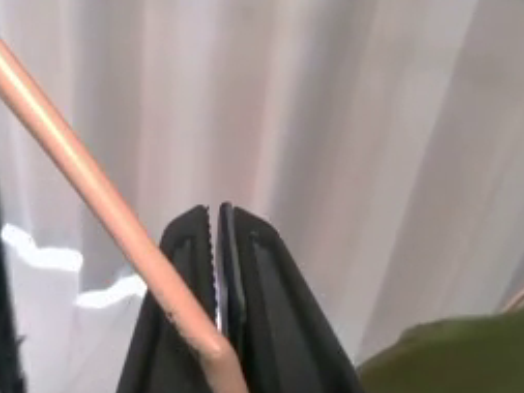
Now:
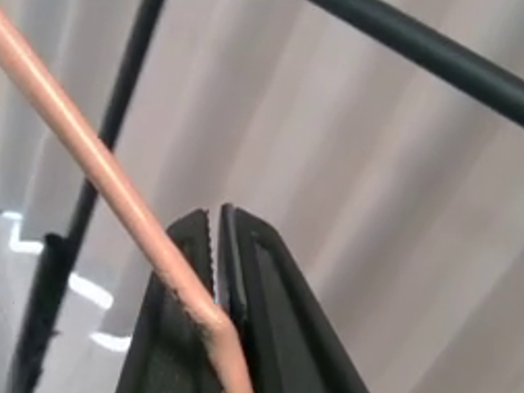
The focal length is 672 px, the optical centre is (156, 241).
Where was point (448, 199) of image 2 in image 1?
[364, 40]
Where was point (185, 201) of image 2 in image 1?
[107, 139]
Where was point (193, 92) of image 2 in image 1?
[69, 25]
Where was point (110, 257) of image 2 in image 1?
[59, 220]
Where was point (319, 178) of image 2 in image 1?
[230, 67]
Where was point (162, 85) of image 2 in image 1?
[36, 30]
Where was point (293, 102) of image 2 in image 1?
out of view
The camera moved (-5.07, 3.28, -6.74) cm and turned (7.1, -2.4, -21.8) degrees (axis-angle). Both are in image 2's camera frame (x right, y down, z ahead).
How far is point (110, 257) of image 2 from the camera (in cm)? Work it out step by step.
In image 1: (59, 220)
Lens distortion: small
With the camera's turn undone = (59, 220) rotated by (-7.1, 2.4, 21.8) degrees = (86, 272)
Parallax in x = 86 - 110 = -24 px
Pixels from centre = 86 - 156 = -70 px
Depth = (focal length * move right - pixels from centre * move ahead) / parallax = (672 * (-5.07) - (-70) * (-6.74)) / (-24) = (-3407.04 - 471.8) / (-24) = -3878.84 / (-24) = 161.6 cm
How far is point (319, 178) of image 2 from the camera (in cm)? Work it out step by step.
In image 1: (230, 67)
Lens distortion: small
With the camera's turn undone = (230, 67) rotated by (-7.1, 2.4, 21.8) degrees = (299, 195)
Parallax in x = 299 - 319 = -20 px
Pixels from centre = 299 - 156 = 143 px
Depth = (focal length * move right - pixels from centre * move ahead) / parallax = (672 * (-5.07) - 143 * (-6.74)) / (-20) = (-3407.04 - (-963.82)) / (-20) = -2443.22 / (-20) = 122.2 cm
